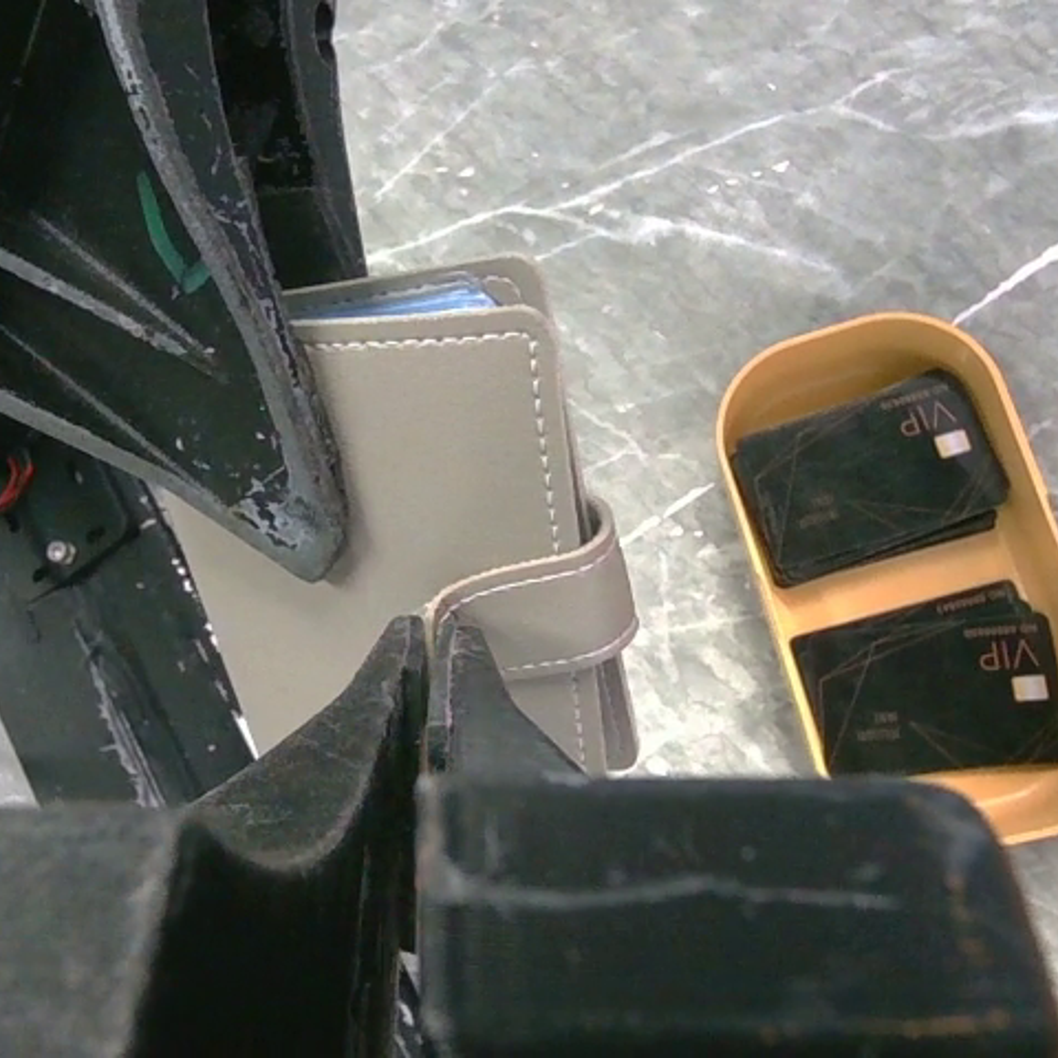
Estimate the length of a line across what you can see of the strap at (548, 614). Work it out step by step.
Actual size ≈ 2.1 cm
Opposite edges: (517, 564), (583, 669)
Size in the image = √((583 − 517)² + (669 − 564)²) = 124 px
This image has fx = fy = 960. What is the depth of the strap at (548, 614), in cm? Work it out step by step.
Depth = focal length × actual size ÷ size in the image = 960 × 2.1 ÷ 124 = 16.3 cm
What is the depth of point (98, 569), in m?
0.469
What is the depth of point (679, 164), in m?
0.432
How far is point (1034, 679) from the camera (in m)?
0.349
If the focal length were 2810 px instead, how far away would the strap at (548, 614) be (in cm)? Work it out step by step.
Depth = focal length × actual size ÷ size in the image = 2810 × 2.1 ÷ 124 = 47.6 cm
